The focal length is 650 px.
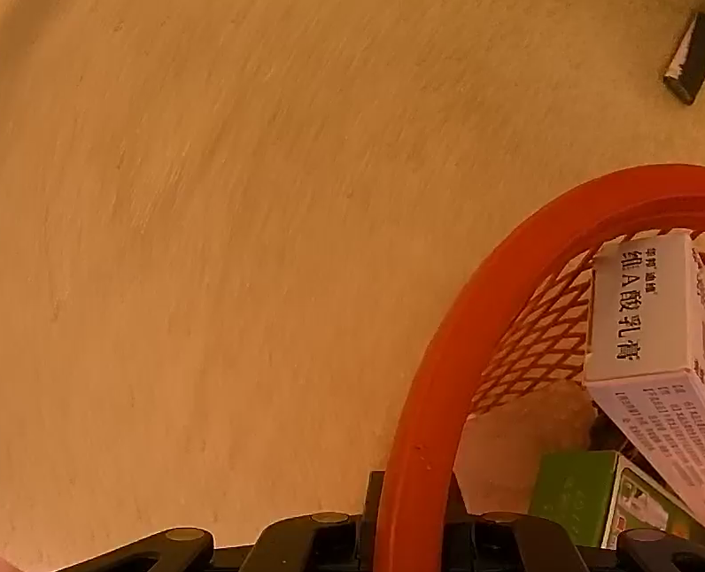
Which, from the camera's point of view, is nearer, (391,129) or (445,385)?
(445,385)

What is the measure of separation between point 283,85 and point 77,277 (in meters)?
0.109

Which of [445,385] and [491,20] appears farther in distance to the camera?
[491,20]

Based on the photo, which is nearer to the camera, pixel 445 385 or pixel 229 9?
pixel 445 385

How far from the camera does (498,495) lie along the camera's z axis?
27.8cm

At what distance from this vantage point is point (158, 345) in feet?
0.816

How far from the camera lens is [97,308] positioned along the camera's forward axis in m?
0.240

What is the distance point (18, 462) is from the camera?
0.238 metres

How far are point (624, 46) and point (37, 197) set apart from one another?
0.906ft

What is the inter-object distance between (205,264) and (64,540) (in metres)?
0.135

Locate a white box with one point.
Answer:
(669, 371)

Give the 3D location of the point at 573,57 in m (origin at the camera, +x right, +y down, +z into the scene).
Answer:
(0.102, -0.110, 0.283)

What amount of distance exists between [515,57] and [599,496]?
19.0cm

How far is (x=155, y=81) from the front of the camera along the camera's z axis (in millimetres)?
235

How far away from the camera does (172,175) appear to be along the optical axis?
24.2cm

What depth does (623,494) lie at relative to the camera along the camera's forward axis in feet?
0.705

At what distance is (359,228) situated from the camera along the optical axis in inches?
10.43

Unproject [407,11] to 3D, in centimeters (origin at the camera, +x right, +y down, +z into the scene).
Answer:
(2.2, -11.7, 25.9)
